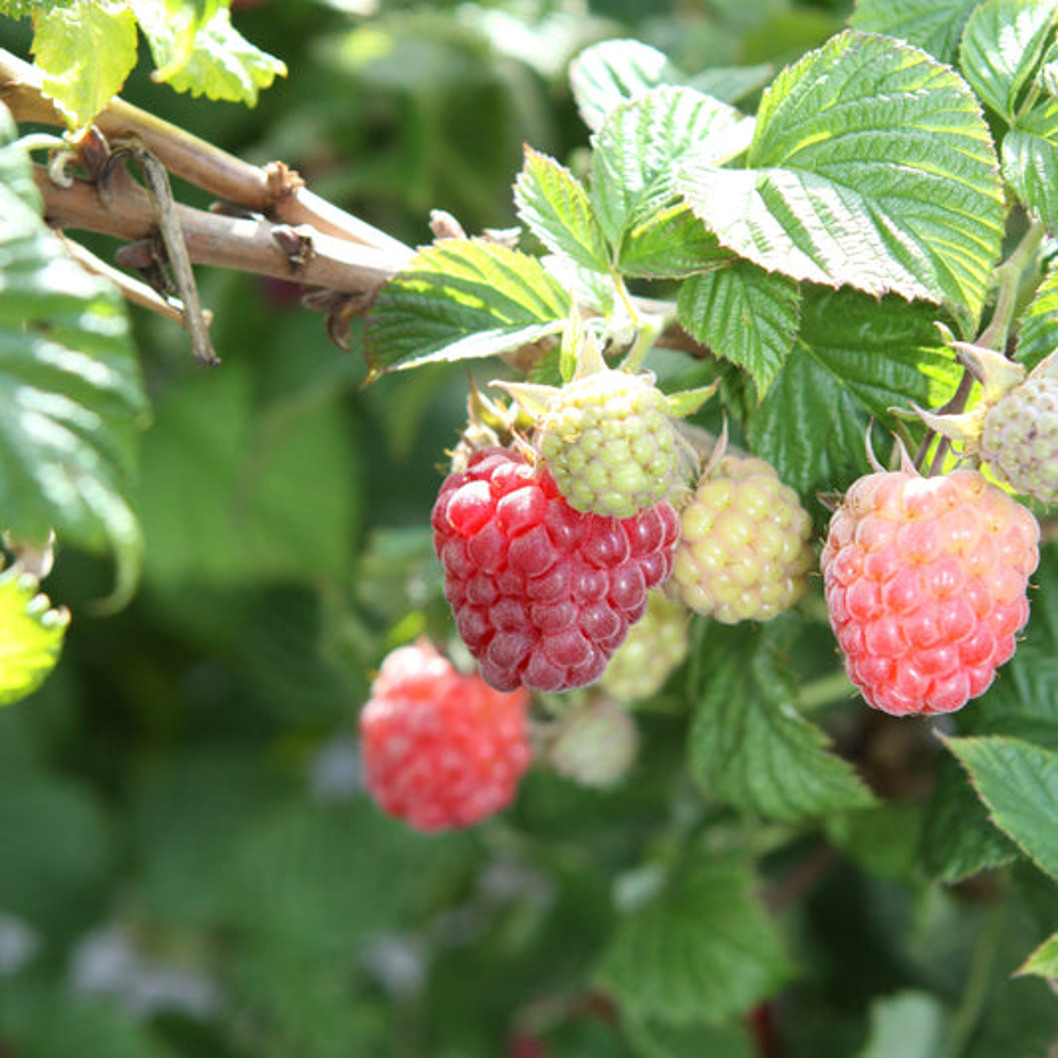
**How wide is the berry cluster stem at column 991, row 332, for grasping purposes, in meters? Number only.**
0.002

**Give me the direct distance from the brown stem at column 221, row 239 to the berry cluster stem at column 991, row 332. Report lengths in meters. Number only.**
0.069

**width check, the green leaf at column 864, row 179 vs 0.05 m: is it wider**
Nope

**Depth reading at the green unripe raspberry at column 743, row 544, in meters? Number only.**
0.155

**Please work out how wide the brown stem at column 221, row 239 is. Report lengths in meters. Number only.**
0.004

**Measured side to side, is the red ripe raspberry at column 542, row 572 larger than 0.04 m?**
Nope

